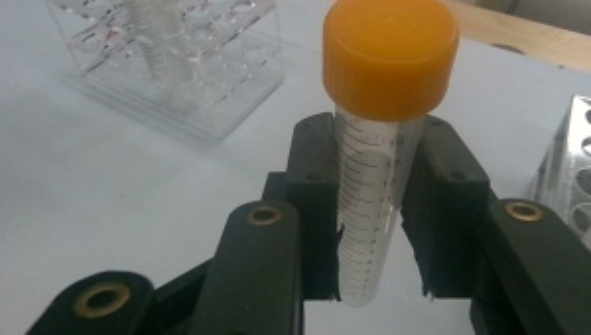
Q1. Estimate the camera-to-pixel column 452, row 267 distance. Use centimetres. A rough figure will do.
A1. The range from the camera to pixel column 452, row 267 is 8 cm.

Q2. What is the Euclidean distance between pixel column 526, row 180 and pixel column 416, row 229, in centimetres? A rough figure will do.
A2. The direct distance between pixel column 526, row 180 and pixel column 416, row 229 works out to 23 cm.

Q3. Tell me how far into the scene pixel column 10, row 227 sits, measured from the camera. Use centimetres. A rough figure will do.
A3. The z-distance from the camera to pixel column 10, row 227 is 28 cm.

